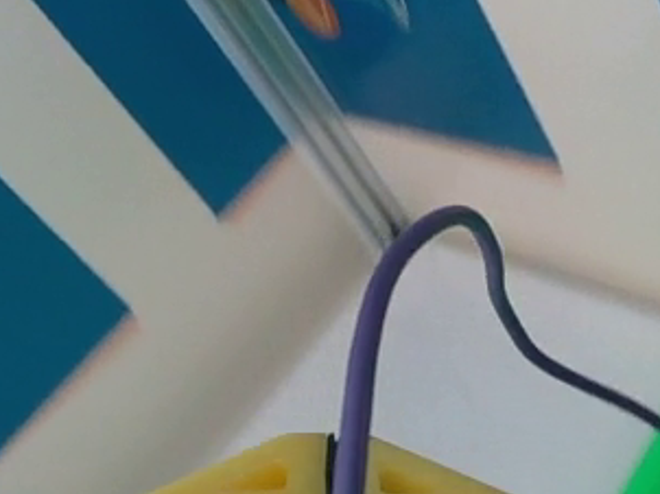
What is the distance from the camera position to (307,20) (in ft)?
2.205

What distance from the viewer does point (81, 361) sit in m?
0.717

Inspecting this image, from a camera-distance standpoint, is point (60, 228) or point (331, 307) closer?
point (60, 228)

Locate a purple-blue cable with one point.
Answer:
(372, 307)

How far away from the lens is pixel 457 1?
1.685 feet

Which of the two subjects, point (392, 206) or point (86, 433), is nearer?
point (86, 433)

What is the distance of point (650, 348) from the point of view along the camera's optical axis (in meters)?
0.605

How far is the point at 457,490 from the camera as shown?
7.9 cm

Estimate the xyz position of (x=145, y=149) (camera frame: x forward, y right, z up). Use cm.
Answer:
(70.3, -15.2, 8.1)

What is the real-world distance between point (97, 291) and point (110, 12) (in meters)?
0.227

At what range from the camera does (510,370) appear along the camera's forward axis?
65.8cm

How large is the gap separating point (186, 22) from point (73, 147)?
0.455ft

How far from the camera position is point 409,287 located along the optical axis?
0.773 m

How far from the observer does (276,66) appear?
73.6cm

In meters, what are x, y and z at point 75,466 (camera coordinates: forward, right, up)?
(0.738, -0.214, -0.183)

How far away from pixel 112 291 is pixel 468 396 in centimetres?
30.0

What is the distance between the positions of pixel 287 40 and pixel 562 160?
26.6cm

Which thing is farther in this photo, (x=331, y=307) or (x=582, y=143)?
(x=331, y=307)
